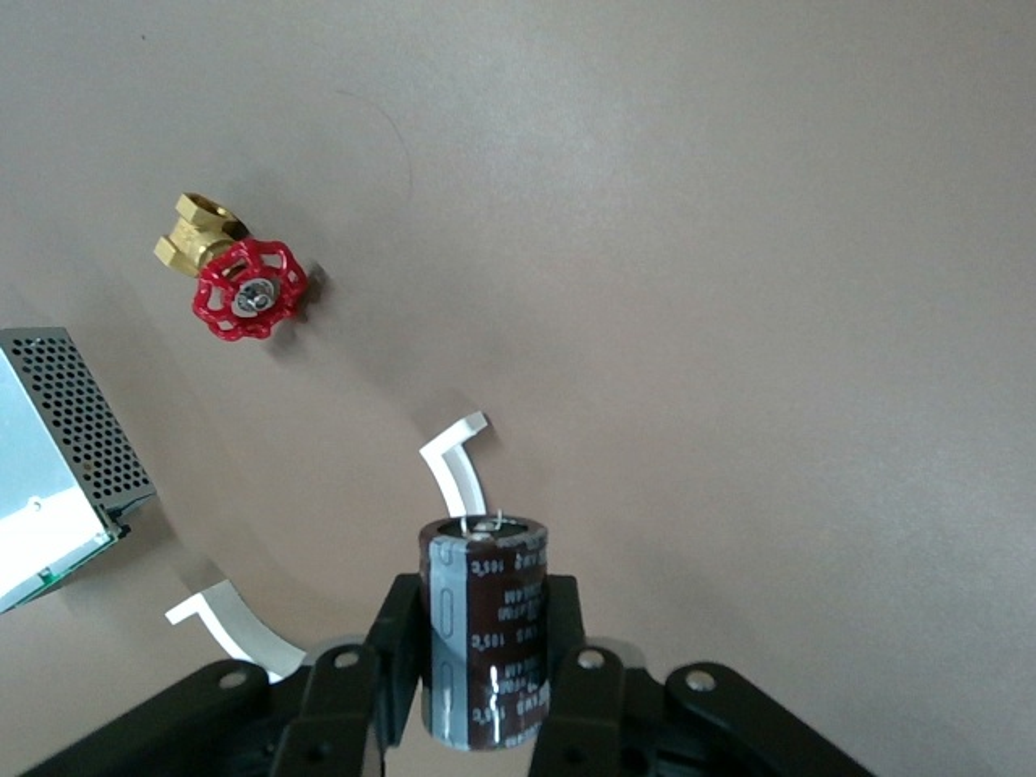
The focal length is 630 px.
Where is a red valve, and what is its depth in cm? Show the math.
Position in the image: (253, 284)
Edges: (207, 323), (293, 257)
Size in the image = √((293 - 207)² + (323 - 257)²) = 108 px
True size ≈ 4.7 cm
Depth = focal length × true size / size in the image = 630 × 4.7 / 108 = 27.4 cm
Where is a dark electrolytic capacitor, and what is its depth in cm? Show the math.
Position in the image: (483, 562)
Edges: (431, 634), (544, 631)
Size in the image = √((544 - 431)² + (634 - 631)²) = 113 px
True size ≈ 2.5 cm
Depth = focal length × true size / size in the image = 630 × 2.5 / 113 = 13.9 cm
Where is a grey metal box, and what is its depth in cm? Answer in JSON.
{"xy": [73, 478], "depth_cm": 30.9}
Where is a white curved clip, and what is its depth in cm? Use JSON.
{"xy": [447, 460], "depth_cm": 27.5}
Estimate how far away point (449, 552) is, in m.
0.13
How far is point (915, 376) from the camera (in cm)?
24.7
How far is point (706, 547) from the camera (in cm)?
27.5
